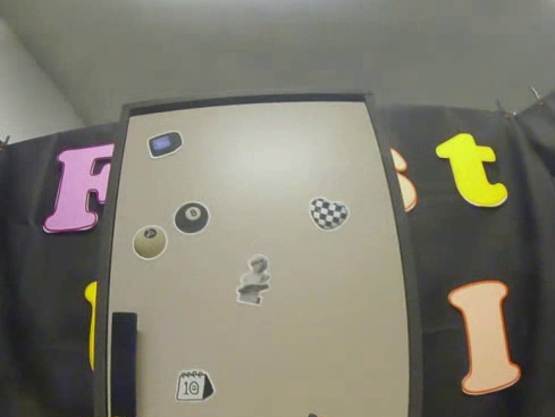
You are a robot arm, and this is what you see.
I'd like to know which is nearer the camera: the closed shoe cabinet door at (x=275, y=307) or point (x=93, y=78).
The closed shoe cabinet door at (x=275, y=307) is nearer.
Need to know if point (x=144, y=215) is further from the camera than point (x=153, y=9).
no
For this photo, is point (x=526, y=152) or point (x=301, y=173) closer to the camera?
Point (x=301, y=173) sits closer.
distance camera point (x=208, y=247)
Use inches. No need to be exact.
17 inches or so.
